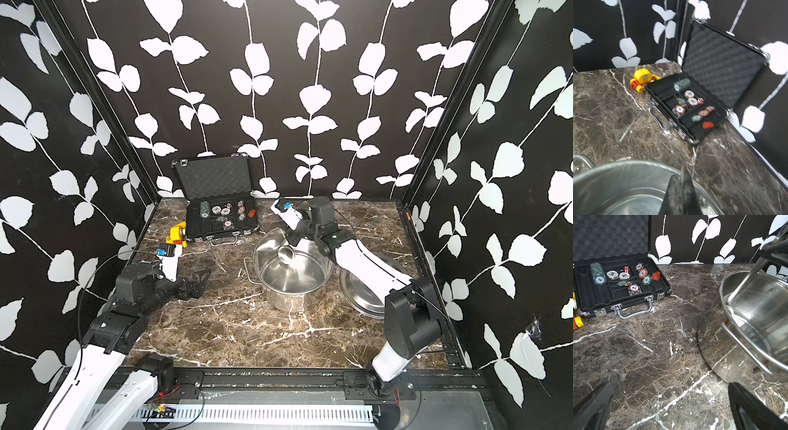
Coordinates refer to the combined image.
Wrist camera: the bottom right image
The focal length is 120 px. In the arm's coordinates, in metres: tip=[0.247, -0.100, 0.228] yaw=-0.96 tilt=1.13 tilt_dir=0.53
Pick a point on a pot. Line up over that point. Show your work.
Pot: at (714, 345)
Spot straight below the gripper: (653, 407)
Error right in the picture ≈ 0.126 m
Error up in the picture ≈ 0.106 m
Picture right, in the arm's axes = (cos(yaw), sin(yaw)) = (cos(-0.96), sin(-0.96)) = (0.574, -0.819)
Picture up, in the arm's axes = (-sin(yaw), cos(yaw)) = (0.819, 0.574)
Move = error right × picture right + error up × picture up = 0.126 × (0.574, -0.819) + 0.106 × (0.819, 0.574) = (0.159, -0.042) m
Target = tip + move = (0.247, -0.100) + (0.159, -0.042) = (0.406, -0.142) m
Distance to move = √(0.159² + (-0.042)²) = 0.164 m
Lined up before the move (within 0.02 m)? 0.164 ≥ 0.02, so no
